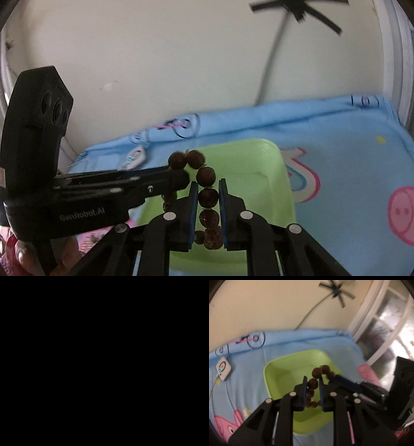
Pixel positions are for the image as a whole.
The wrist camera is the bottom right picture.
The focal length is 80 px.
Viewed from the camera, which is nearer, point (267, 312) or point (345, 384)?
point (345, 384)

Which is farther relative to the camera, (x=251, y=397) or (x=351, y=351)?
(x=351, y=351)

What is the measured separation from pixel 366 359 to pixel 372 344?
0.427ft

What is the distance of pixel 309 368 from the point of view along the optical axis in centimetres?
23.5

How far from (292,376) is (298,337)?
0.160 metres

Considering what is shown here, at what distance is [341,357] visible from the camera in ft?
1.069

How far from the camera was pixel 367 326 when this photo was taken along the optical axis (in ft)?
1.317

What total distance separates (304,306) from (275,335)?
5.80 inches

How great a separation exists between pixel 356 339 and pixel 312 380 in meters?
0.538

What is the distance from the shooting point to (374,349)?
0.409m

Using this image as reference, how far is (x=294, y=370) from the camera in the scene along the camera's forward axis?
0.219m

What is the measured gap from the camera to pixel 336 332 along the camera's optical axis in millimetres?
399

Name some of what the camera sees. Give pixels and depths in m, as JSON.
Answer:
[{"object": "blue blanket", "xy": [247, 379], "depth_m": 0.159}, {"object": "green tray", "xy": [286, 371], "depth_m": 0.206}]

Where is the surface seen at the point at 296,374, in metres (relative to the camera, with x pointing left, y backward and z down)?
(0.045, -0.215, 0.036)

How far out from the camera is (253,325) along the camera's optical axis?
0.194 metres

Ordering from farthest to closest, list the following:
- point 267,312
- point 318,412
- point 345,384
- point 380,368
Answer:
1. point 380,368
2. point 267,312
3. point 318,412
4. point 345,384

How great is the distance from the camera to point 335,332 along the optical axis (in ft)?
1.300

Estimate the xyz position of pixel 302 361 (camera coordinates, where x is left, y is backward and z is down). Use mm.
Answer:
(28, -218, 0)
